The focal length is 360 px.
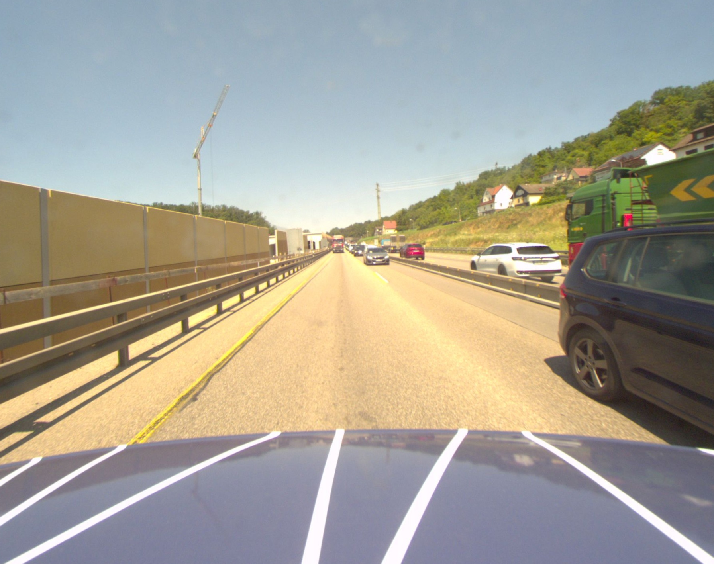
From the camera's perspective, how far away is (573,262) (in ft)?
12.8

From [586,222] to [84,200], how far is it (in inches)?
671

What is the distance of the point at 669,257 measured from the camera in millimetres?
2855

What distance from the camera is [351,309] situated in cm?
954

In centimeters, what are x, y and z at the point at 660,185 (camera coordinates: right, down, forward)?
(869, -281, 1068)

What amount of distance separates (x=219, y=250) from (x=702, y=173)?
22.0m

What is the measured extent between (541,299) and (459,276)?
1077 cm

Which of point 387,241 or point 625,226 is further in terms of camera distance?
point 387,241

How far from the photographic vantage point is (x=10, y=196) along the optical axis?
8.17 meters

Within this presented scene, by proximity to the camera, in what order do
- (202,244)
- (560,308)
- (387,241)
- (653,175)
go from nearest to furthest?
(560,308)
(653,175)
(202,244)
(387,241)

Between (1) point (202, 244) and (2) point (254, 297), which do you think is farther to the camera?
(1) point (202, 244)

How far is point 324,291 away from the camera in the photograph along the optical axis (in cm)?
1359

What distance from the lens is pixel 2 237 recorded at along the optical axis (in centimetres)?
802

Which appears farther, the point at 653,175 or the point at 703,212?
the point at 653,175

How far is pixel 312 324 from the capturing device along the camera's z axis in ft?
26.1

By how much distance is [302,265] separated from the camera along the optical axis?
26.8m

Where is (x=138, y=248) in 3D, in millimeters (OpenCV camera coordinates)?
(-8506, -1303, 13591)

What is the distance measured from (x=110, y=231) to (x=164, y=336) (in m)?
8.87

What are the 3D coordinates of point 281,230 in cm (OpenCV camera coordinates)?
(-989, -672, 4572)

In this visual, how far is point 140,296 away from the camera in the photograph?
13.7 meters

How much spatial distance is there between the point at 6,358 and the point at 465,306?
865 cm

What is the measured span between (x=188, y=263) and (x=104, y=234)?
21.4 ft

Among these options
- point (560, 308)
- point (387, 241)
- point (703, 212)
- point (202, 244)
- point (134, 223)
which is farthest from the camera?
point (387, 241)
